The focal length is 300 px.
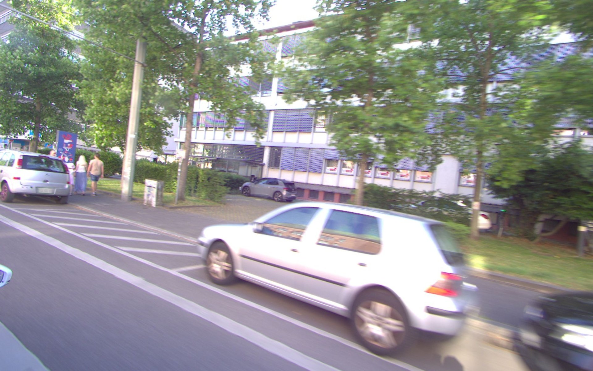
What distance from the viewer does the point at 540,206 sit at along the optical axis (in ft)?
42.8

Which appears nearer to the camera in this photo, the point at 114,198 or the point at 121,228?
the point at 121,228

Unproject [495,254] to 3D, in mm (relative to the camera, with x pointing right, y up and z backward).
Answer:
(6331, -1872, -9738)

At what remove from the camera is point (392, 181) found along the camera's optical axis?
22706mm

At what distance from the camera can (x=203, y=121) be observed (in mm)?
33582

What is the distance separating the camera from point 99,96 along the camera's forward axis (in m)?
14.9

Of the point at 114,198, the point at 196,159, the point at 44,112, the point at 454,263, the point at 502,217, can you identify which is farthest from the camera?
the point at 196,159

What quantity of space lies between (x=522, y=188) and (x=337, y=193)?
13.3 m

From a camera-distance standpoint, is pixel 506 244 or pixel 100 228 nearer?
pixel 100 228

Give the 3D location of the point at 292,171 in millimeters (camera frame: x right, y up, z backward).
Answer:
(-449, 1930, -27275)

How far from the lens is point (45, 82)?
23.3 metres

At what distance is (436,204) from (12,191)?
54.6ft

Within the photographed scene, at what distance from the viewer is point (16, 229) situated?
6435 millimetres

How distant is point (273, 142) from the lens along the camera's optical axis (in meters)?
28.2

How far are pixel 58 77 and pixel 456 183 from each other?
1131 inches

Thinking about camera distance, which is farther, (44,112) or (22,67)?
(44,112)

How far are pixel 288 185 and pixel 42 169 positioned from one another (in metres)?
13.7

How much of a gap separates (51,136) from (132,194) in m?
14.2

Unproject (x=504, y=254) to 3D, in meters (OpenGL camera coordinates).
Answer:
(6.78, -1.90, -10.01)

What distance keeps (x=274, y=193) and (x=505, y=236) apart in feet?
45.1

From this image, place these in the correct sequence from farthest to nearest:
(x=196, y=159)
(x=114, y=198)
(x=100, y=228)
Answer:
(x=196, y=159) > (x=114, y=198) > (x=100, y=228)

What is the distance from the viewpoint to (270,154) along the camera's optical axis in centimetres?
2868

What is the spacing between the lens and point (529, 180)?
14.5 meters
